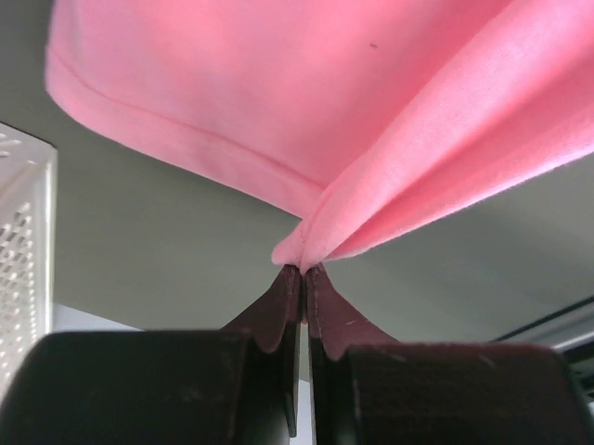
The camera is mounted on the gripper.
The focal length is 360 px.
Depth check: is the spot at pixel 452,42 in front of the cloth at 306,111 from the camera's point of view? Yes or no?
Yes
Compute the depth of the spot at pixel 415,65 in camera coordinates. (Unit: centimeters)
Roughly 13.1 cm
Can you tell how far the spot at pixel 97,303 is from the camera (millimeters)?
Roughly 291 mm
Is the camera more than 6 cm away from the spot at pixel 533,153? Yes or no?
Yes
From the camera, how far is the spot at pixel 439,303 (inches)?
Roughly 9.6 in
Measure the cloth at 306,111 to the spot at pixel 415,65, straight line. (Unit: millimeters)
Roughly 45 mm
